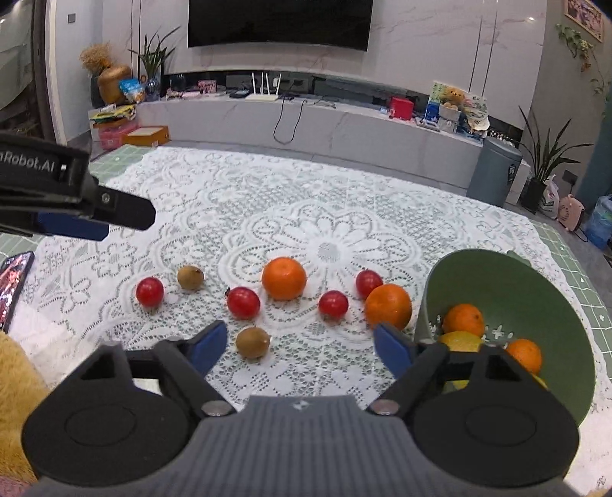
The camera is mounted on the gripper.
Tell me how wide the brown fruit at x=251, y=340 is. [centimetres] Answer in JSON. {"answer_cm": 2.9}
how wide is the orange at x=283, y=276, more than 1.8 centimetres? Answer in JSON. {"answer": true}
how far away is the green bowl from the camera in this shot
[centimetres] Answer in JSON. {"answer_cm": 25.0}
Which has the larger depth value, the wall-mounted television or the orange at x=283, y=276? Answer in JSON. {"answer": "wall-mounted television"}
